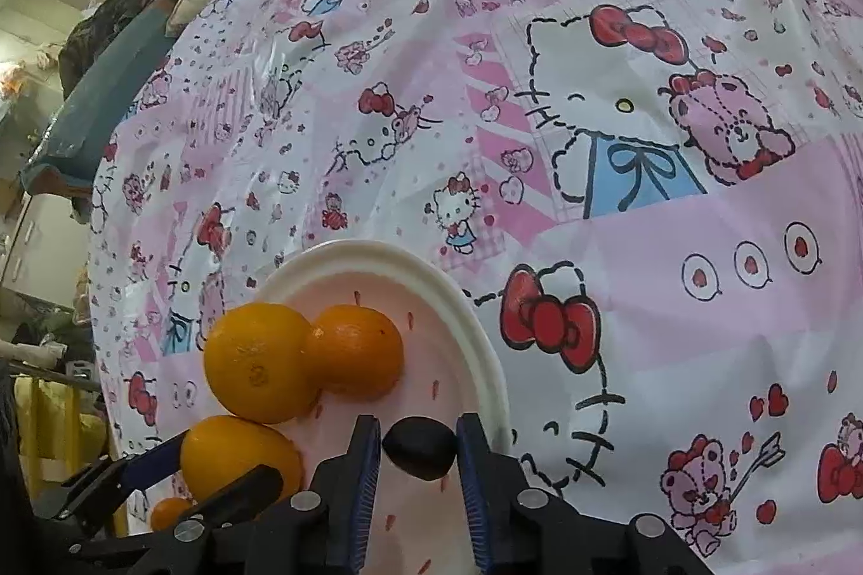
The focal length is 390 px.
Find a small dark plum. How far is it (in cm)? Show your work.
Position in the image: (422, 450)
Edges: (406, 472), (436, 420)
Size in the image = √((436 − 406)² + (472 − 420)²) = 60 px
True size ≈ 1.9 cm
Distance = focal length × true size ÷ size in the image = 390 × 1.9 ÷ 60 = 12.3 cm
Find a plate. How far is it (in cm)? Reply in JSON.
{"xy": [368, 255], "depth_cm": 17.8}
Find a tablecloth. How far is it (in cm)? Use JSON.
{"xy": [749, 287], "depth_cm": 9.6}
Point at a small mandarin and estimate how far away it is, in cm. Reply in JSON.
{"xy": [169, 512], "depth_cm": 21.7}
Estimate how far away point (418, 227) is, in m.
0.183
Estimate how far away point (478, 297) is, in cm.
15.8
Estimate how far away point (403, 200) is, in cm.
19.1
